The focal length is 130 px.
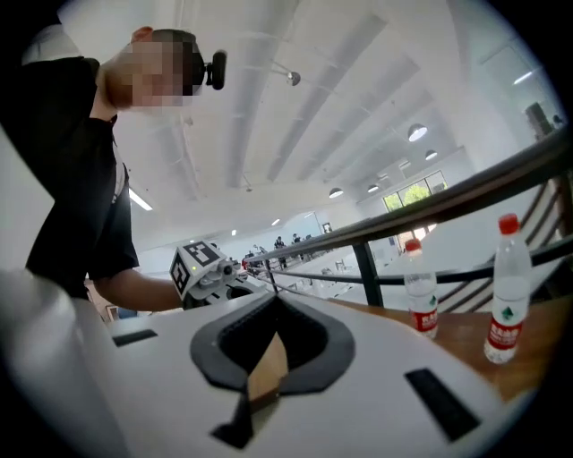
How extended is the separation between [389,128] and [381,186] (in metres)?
2.948

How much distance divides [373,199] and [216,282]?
822.7 centimetres

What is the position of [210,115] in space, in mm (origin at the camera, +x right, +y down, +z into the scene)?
(-1304, -2108, 1926)

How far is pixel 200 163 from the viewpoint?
2.985 m

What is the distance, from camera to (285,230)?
20.809 ft

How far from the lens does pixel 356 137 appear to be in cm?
359.3

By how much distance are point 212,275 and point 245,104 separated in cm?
306.4

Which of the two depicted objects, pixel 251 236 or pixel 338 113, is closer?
pixel 338 113

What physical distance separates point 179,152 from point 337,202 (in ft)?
20.389

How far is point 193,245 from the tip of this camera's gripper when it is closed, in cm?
19.1

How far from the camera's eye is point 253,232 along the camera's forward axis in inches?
230.92

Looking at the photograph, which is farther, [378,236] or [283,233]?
[283,233]

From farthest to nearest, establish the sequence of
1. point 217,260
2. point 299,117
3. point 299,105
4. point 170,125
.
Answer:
1. point 299,117
2. point 299,105
3. point 170,125
4. point 217,260

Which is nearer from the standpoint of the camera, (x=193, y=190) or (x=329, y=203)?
(x=193, y=190)

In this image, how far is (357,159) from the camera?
15.544ft

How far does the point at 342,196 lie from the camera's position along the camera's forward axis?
627.9cm

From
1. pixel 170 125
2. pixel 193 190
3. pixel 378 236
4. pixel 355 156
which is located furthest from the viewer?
pixel 355 156

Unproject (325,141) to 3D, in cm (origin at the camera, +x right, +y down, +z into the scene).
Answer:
(142.9, -278.6, 379.4)

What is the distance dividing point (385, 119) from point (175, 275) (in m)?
5.459

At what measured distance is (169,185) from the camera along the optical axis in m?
2.999

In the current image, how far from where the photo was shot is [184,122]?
1639 mm

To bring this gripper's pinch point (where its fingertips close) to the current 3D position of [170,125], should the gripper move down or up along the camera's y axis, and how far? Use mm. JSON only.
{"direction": "up", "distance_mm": 1793}

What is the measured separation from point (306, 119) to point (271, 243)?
482.8 cm

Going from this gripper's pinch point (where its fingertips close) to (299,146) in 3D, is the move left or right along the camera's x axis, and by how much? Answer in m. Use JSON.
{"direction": "right", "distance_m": 0.571}

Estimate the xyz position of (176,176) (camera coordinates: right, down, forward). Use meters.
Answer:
(-2.684, -1.345, 2.875)

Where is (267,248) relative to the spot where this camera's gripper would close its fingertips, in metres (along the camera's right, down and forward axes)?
(-0.598, 0.824, 5.862)

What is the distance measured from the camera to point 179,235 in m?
3.741
